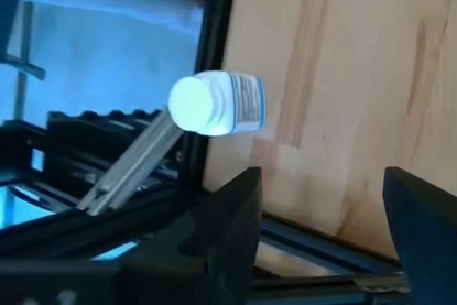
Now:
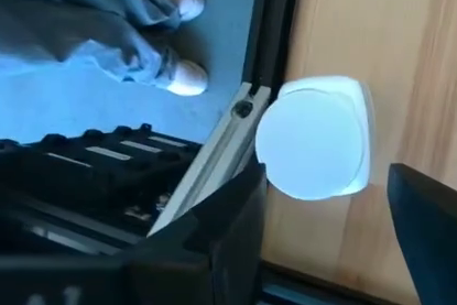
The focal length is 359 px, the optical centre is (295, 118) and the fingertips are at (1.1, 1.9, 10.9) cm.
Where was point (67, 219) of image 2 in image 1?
[99, 163]
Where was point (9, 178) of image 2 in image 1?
[61, 137]
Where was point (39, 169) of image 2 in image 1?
[79, 132]
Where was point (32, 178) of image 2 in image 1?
[75, 137]
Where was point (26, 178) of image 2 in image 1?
[71, 137]
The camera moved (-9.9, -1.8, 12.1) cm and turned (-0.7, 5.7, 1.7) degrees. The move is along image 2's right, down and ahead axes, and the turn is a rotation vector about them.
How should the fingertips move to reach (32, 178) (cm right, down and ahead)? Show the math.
In image 1: (75, 137)
Lens distortion: small
Corrected for the turn = (75, 137) rotated by (0.7, -5.7, -1.7) degrees = (23, 141)
Disparity in y = 141 - 178 = -37 px
Pixels from centre = 141 - 118 = 23 px
Depth = (focal length * move down - pixels from centre * move ahead) / disparity = (359 * (-1.8) - 23 * 12.1) / (-37) = (-646.2 - 278.3) / (-37) = -924.5 / (-37) = 25.0 cm
Right of the camera: about -18.6 cm
Down from the camera: about 4.3 cm
Offset = (right, down, depth) - fingertips = (-18.6, 4.3, 25.0) - (1.1, 1.9, 10.9) = (-19.7, 2.4, 14.1) cm
Would closing now pinch that exact spot? no
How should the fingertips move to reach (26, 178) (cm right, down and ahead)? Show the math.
In image 1: (71, 137)
Lens distortion: small
Corrected for the turn = (71, 137) rotated by (0.7, -5.7, -1.7) degrees = (19, 141)
Disparity in y = 141 - 178 = -37 px
Pixels from centre = 141 - 118 = 23 px
Depth = (focal length * move down - pixels from centre * move ahead) / disparity = (359 * (-1.8) - 23 * 12.1) / (-37) = (-646.2 - 278.3) / (-37) = -924.5 / (-37) = 25.0 cm
Right of the camera: about -19.0 cm
Down from the camera: about 4.3 cm
Offset = (right, down, depth) - fingertips = (-19.0, 4.3, 25.0) - (1.1, 1.9, 10.9) = (-20.1, 2.4, 14.1) cm
Would closing now pinch that exact spot? no
